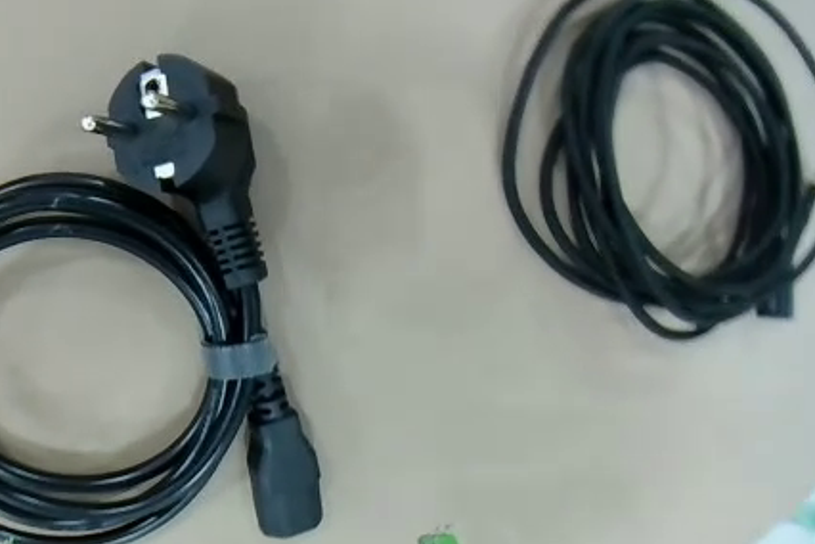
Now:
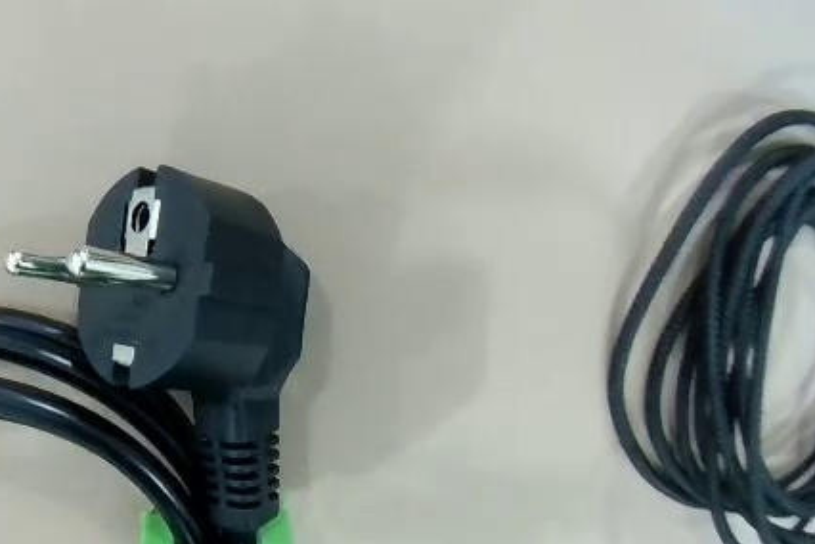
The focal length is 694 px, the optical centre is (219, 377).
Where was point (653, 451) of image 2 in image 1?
[561, 250]
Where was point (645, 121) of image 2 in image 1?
[496, 1]
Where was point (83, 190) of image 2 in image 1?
[106, 94]
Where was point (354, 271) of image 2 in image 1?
[293, 126]
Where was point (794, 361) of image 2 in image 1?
[683, 175]
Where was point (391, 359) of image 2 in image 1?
[329, 186]
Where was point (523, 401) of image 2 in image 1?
[437, 211]
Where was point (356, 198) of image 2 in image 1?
[287, 78]
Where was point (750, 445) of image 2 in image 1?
[616, 213]
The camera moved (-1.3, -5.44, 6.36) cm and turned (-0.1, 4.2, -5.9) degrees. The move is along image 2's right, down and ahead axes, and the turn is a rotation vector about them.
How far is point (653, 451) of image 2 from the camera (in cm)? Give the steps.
Match in image 1: (561, 250)
Lens distortion: too large to triangulate
Depth ≈ 16.7 cm
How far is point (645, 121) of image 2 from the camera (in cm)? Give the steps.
Match in image 1: (496, 1)
Lens distortion: too large to triangulate
Depth ≈ 13.8 cm
